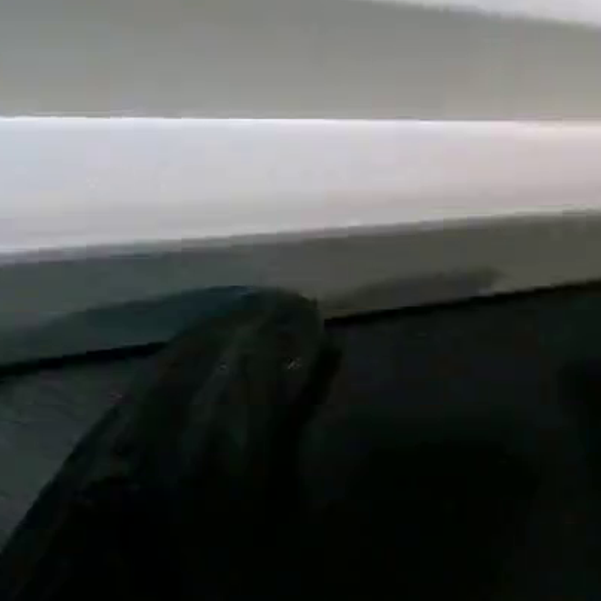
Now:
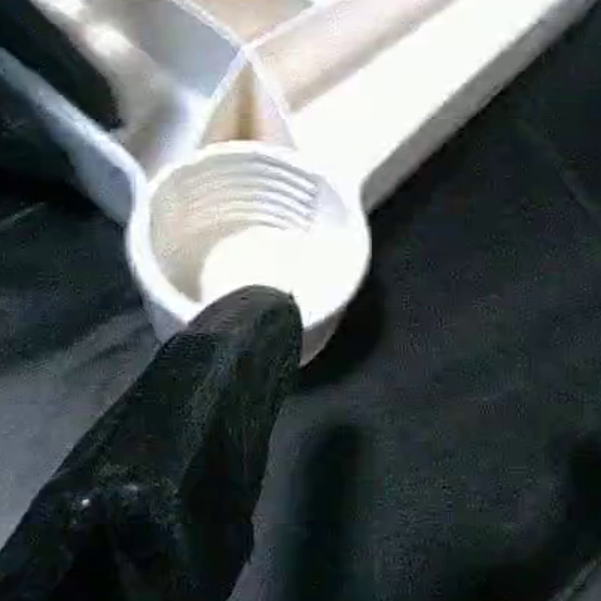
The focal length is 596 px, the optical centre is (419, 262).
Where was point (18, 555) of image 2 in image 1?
on the gripper
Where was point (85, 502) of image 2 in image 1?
on the gripper
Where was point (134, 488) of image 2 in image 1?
on the gripper
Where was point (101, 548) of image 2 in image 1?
on the gripper
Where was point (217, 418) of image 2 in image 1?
on the gripper
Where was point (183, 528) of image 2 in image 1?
on the gripper
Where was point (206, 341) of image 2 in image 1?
on the gripper
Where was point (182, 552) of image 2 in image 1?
on the gripper
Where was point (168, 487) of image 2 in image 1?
on the gripper
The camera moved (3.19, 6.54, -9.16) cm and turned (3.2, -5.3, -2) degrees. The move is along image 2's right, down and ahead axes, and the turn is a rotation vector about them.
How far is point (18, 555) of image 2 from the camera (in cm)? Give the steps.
Match in image 1: it moves with the camera, so can't triangulate
Depth by eye ≈ 5.2 cm
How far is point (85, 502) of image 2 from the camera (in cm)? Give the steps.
Match in image 1: it moves with the camera, so can't triangulate
Depth by eye ≈ 5.4 cm
